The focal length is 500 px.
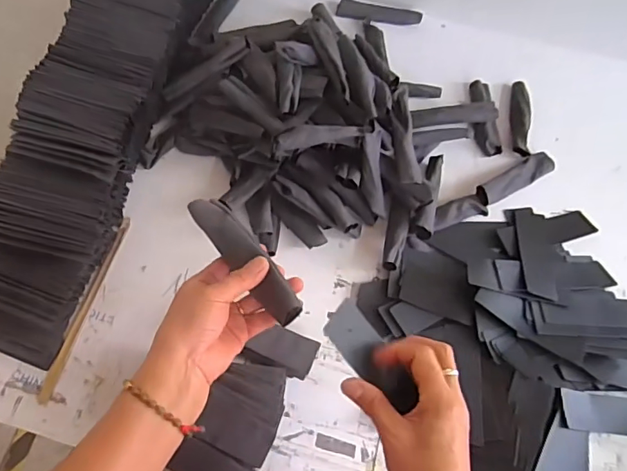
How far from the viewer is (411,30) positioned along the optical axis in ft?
3.133

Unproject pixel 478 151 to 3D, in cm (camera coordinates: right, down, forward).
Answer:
(26.9, -14.1, 85.1)

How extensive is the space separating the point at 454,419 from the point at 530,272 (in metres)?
0.409

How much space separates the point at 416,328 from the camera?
0.698 meters

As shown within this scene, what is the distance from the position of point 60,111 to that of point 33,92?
5.1 centimetres

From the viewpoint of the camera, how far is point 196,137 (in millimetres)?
787

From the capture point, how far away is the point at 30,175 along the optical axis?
63.0cm

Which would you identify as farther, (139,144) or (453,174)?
(453,174)

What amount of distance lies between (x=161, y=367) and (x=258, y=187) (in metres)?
0.394

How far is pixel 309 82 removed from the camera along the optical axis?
73.2 cm

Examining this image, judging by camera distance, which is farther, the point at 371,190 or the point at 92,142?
the point at 371,190

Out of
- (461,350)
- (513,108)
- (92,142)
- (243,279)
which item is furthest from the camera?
(513,108)

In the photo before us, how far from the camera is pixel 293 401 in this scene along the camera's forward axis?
662mm

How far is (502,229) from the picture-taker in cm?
79.1

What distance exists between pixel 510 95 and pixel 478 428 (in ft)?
1.836

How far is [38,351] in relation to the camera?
2.068 ft

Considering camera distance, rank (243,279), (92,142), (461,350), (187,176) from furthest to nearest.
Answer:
(187,176) > (461,350) > (92,142) > (243,279)

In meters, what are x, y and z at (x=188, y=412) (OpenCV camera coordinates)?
(-0.099, 0.138, 0.385)

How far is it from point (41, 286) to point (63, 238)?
0.231ft

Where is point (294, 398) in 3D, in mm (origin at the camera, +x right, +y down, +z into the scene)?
(-28, 213, 663)

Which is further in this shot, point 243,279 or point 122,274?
point 122,274

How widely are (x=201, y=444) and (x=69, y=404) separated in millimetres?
201

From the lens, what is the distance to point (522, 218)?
2.629 ft
